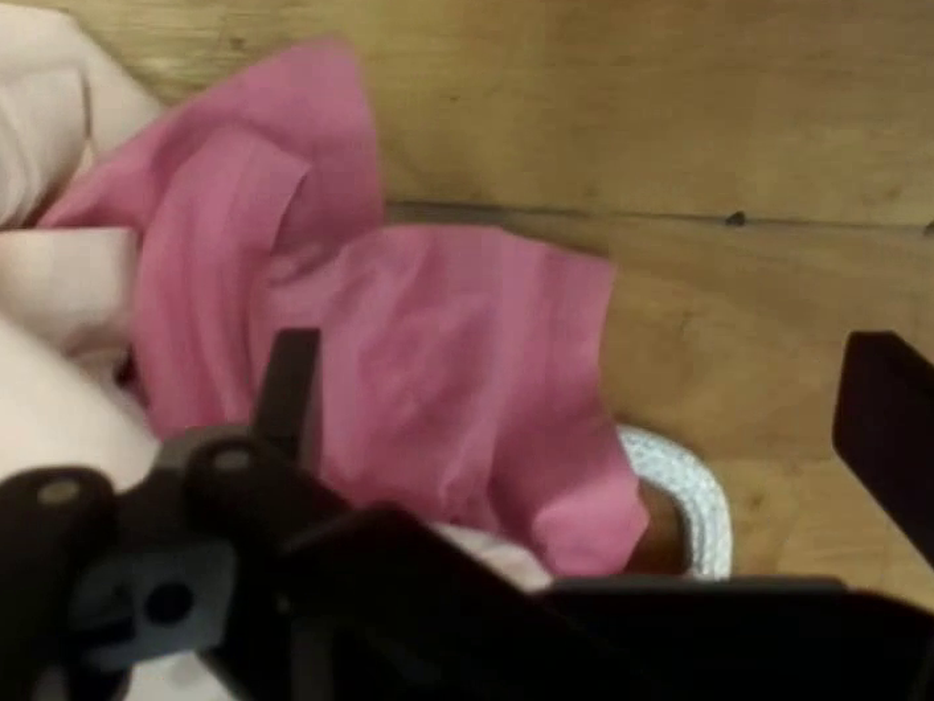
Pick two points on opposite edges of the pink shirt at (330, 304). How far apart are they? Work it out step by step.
Real span ≈ 18.4 cm
Endpoints: (130, 141), (636, 555)
Apparent span = √((636 − 130)² + (555 − 141)²) = 654 px
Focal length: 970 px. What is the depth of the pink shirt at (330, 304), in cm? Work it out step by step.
Distance from the camera = focal length × real span / apparent span = 970 × 18.4 / 654 = 27.3 cm
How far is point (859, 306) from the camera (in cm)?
30.3
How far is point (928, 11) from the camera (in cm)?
29.2
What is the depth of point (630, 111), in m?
0.277
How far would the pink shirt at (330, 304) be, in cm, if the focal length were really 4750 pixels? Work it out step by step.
Distance from the camera = focal length × real span / apparent span = 4750 × 18.4 / 654 = 133.6 cm
